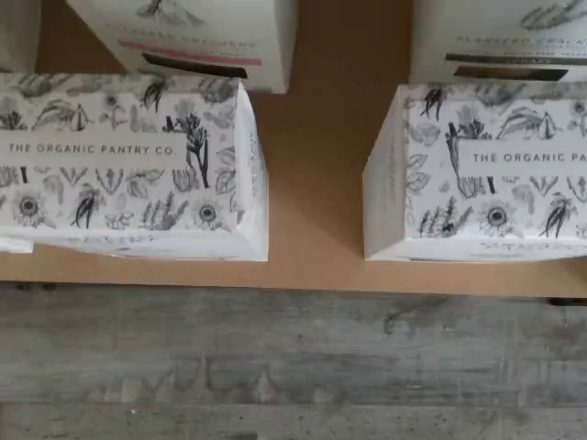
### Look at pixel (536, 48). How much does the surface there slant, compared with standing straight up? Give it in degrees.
2

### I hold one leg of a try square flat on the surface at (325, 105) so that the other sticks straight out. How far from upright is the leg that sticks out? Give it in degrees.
0

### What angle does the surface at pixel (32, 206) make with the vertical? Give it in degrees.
84

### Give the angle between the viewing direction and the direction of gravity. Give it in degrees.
6

